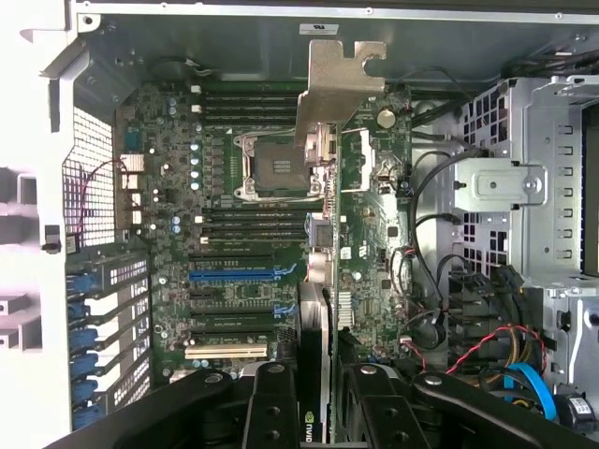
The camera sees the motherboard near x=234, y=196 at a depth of 40 cm.
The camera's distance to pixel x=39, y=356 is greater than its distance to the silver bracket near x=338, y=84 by 30 cm.
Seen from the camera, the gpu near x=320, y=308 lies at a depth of 14 cm.
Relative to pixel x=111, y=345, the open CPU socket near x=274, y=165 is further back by 9 cm.
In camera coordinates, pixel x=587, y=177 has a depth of 33 cm.
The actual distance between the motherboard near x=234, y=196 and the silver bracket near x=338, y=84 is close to 30 cm.
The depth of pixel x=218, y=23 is 26 cm.
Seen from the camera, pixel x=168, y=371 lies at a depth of 40 cm.
